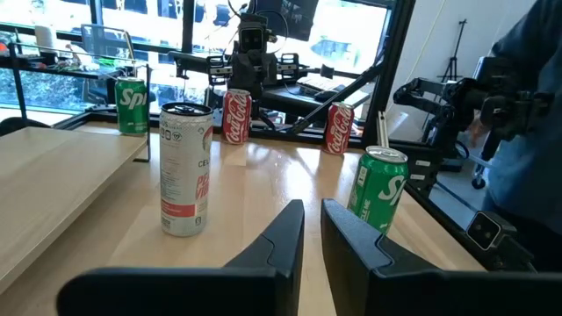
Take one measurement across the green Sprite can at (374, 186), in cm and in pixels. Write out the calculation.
Actual span ≈ 6.0 cm
Endpoints: (355, 179), (399, 195)
Apparent span = √((399 − 355)² + (195 − 179)²) = 47 px
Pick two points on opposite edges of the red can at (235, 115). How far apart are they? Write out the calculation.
Actual span ≈ 6.2 cm
Endpoints: (223, 115), (250, 117)
Apparent span = √((250 − 223)² + (117 − 115)²) = 27 px
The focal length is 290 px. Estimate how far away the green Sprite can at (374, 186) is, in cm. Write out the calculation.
Distance from the camera = focal length × actual span / apparent span = 290 × 6.0 / 47 = 37.0 cm
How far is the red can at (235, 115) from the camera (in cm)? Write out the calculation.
Distance from the camera = focal length × actual span / apparent span = 290 × 6.2 / 27 = 66.6 cm
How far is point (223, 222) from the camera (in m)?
0.390
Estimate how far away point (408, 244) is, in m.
0.407
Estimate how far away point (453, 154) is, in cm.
84.6
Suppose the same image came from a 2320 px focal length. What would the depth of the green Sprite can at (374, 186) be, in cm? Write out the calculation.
Distance from the camera = focal length × actual span / apparent span = 2320 × 6.0 / 47 = 296.2 cm
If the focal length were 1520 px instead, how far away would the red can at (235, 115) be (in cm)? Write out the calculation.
Distance from the camera = focal length × actual span / apparent span = 1520 × 6.2 / 27 = 349.0 cm
